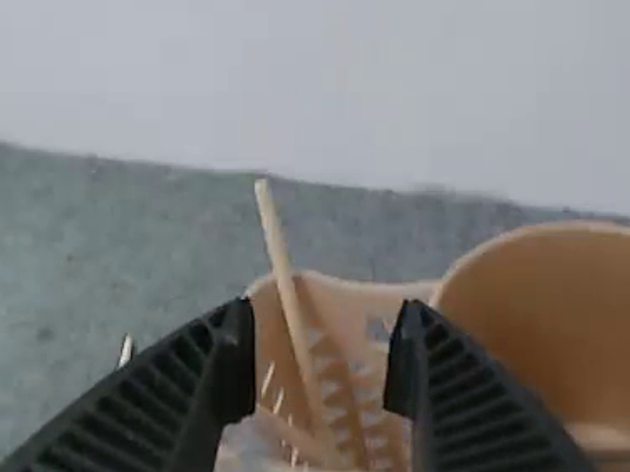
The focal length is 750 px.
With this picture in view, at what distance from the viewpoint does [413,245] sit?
1.632 feet

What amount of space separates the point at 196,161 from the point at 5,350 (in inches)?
8.69

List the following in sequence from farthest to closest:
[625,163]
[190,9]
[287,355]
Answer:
[190,9], [625,163], [287,355]

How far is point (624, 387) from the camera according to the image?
228 mm

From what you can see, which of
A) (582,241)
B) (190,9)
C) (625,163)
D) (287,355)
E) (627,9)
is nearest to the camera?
(582,241)

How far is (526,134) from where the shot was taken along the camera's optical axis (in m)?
0.496

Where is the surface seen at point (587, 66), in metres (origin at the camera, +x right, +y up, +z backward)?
(0.163, 0.102, -0.448)

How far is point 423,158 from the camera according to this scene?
1.785 ft

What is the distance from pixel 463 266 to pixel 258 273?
0.973ft

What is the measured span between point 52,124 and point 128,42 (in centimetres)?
15.4

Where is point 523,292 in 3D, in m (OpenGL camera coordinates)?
(0.061, -0.016, -0.225)

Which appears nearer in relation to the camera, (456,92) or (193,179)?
(456,92)

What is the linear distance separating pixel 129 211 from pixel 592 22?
34.8 cm

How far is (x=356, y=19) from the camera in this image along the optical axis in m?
0.492

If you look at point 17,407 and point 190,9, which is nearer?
point 17,407

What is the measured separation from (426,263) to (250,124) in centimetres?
19.6

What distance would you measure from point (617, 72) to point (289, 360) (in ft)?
0.949

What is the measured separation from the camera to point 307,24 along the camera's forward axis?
1.675ft

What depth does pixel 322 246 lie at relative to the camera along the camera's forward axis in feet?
1.678

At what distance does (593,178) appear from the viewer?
0.497 metres

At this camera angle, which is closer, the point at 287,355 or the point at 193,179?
the point at 287,355

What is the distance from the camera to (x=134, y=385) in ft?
0.340

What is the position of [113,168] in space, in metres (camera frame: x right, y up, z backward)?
(-0.166, 0.056, -0.618)
